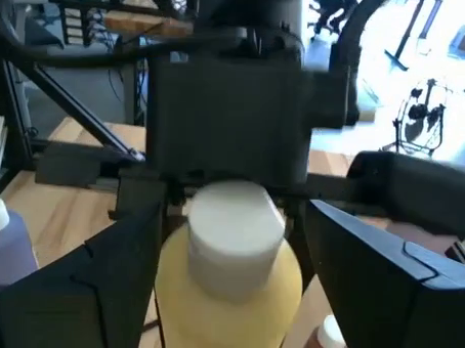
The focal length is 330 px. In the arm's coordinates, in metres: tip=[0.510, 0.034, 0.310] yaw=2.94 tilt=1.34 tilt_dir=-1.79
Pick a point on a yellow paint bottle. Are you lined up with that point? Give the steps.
Yellow paint bottle: at (231, 271)
Where the gripper would land if lowered vertically: (241, 216)
Error right in the image: about -0.005 m
Error up in the image: about -0.021 m
Image right, in the arm's axes = (cos(yaw), sin(yaw)) = (cos(2.94), sin(2.94)) = (-0.980, 0.200)
Image up, in the arm's axes = (-sin(yaw), cos(yaw)) = (-0.200, -0.980)
Move = error right * image right + error up * image up = -0.005 * (-0.980, 0.200) + (-0.021) * (-0.200, -0.980) = (0.009, 0.020) m
Goal = tip + move = (0.510, 0.034) + (0.009, 0.020) = (0.519, 0.054) m
Distance to move = sqrt(0.009^2 + 0.020^2) = 0.022 m
Lined up (within 0.02 m)? 0.022 >= 0.02, so no
